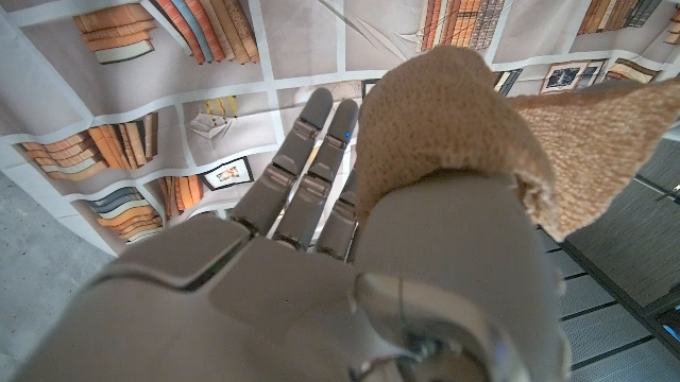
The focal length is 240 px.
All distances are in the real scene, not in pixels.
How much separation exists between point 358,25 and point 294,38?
4.96 inches

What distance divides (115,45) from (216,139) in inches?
7.62

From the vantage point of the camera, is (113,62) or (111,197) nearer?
(113,62)

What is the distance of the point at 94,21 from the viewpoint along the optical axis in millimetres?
370

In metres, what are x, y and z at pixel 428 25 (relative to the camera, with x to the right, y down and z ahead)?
(0.169, -0.322, 0.474)

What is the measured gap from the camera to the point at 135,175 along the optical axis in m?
0.546

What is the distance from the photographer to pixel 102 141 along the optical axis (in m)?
0.489

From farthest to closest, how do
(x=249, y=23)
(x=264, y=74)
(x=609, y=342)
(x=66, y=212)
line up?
(x=609, y=342)
(x=66, y=212)
(x=264, y=74)
(x=249, y=23)

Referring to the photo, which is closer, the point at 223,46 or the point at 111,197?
the point at 223,46

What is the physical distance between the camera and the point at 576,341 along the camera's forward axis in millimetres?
1393

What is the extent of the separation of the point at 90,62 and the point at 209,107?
0.187m

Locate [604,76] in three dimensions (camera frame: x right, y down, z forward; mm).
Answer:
(719, -314, 654)

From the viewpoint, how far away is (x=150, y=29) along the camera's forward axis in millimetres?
389

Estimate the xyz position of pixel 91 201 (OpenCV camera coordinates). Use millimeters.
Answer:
(-595, 4, 556)

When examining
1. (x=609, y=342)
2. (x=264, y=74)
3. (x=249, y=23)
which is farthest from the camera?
(x=609, y=342)

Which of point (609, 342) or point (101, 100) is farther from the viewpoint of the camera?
point (609, 342)

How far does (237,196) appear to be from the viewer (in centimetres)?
65.2

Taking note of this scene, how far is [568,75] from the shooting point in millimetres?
625

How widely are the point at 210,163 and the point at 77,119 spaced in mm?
235

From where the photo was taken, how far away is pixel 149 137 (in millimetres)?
501

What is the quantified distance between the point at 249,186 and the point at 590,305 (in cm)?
214.2

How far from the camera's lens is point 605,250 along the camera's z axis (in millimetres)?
1555

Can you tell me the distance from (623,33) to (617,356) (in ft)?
5.404
